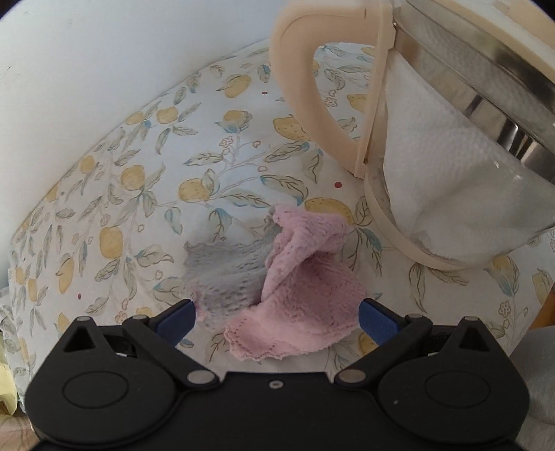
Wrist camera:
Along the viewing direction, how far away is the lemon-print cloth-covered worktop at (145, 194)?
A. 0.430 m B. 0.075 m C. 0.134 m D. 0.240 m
D
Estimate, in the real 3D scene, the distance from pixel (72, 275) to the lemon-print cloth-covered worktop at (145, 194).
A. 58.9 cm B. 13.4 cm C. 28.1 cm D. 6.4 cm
B
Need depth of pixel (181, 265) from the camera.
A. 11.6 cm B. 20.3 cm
B
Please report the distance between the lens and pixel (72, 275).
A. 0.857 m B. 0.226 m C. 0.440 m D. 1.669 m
B
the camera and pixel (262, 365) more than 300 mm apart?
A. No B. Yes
A
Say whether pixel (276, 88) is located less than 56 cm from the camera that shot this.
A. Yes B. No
A
